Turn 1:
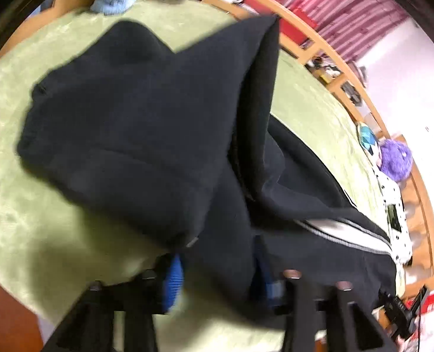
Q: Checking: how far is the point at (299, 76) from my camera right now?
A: roughly 27.9 in
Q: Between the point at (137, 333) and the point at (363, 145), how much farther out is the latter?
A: roughly 34.9 in
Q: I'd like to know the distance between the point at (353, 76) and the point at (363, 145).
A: roughly 18.9 in
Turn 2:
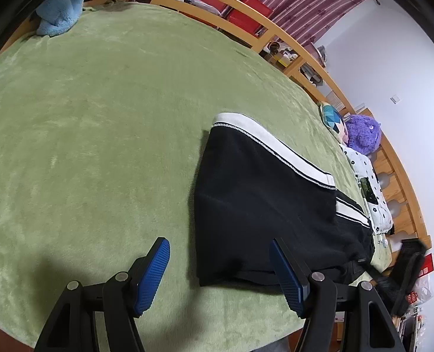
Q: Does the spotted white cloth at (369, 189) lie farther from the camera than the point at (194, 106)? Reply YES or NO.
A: YES
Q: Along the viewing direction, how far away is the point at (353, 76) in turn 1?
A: roughly 32.4 in
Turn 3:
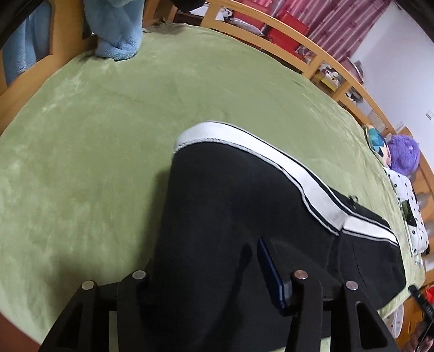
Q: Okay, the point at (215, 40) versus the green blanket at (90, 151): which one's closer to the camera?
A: the green blanket at (90, 151)
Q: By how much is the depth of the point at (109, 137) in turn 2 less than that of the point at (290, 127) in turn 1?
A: 6.5 in
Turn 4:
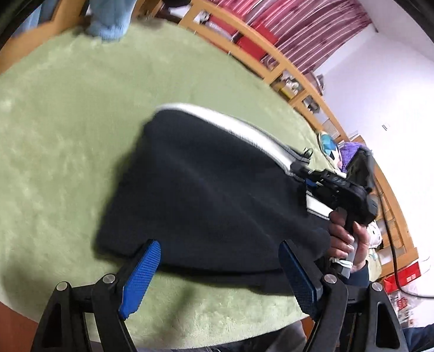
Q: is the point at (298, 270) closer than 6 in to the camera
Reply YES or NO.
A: YES
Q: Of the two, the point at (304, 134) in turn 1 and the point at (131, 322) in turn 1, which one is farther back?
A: the point at (304, 134) in turn 1
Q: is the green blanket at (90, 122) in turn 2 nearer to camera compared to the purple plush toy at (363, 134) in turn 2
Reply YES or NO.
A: YES
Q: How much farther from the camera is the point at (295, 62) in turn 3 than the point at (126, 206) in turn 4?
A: 27.9 in
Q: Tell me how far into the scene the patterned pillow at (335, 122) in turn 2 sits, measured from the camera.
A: roughly 39.8 in
